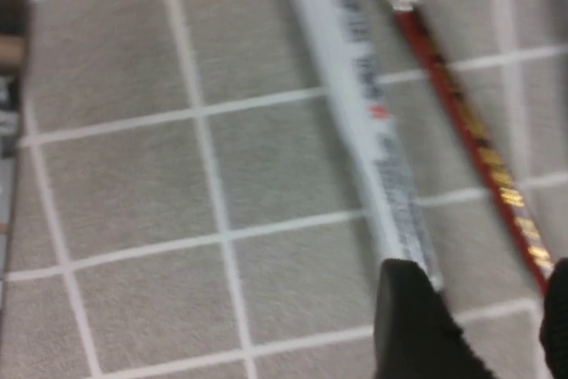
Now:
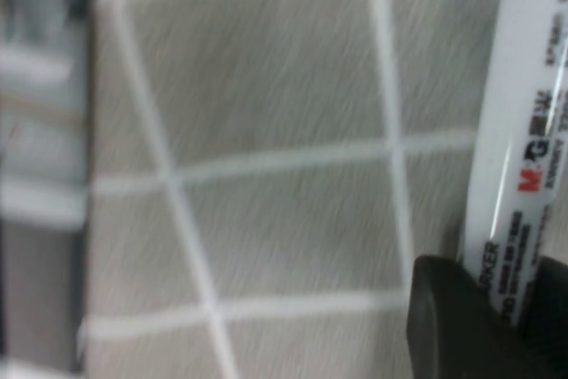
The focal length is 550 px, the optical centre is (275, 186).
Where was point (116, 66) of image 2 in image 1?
[31, 188]
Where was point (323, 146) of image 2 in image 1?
[178, 240]
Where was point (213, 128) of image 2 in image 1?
[100, 229]
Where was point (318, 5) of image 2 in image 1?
[170, 149]
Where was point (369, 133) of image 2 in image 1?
[208, 230]
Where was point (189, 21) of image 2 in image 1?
[85, 158]
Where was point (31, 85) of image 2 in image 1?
out of view
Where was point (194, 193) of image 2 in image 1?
[84, 279]
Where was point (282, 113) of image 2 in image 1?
[149, 218]
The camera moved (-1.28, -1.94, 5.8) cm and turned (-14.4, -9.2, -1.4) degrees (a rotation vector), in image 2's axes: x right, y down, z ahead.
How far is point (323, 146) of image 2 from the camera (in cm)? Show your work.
In image 1: (178, 240)
Lens distortion: small
Corrected for the turn = (178, 240) rotated by (14.4, 9.2, 1.4) degrees = (268, 100)
Shift in x = 268 - 323 = -55 px
Pixels from centre = 268 - 275 = -7 px
Depth = (focal length * move right - pixels from centre * move ahead) / shift = (550 * (-1.28) - (-7) * 5.8) / (-55) = (-704 - (-40.6)) / (-55) = -663.4 / (-55) = 12.1 cm
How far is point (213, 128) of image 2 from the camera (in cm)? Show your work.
In image 1: (100, 229)
Lens distortion: small
Corrected for the turn = (100, 229) rotated by (14.4, 9.2, 1.4) degrees = (193, 87)
Shift in y = 87 - 128 = -41 px
Pixels from centre = 87 - 186 = -99 px
Depth = (focal length * move down - pixels from centre * move ahead) / shift = (550 * (-1.94) - (-99) * 5.8) / (-41) = (-1067 - (-574.2)) / (-41) = -492.8 / (-41) = 12.0 cm
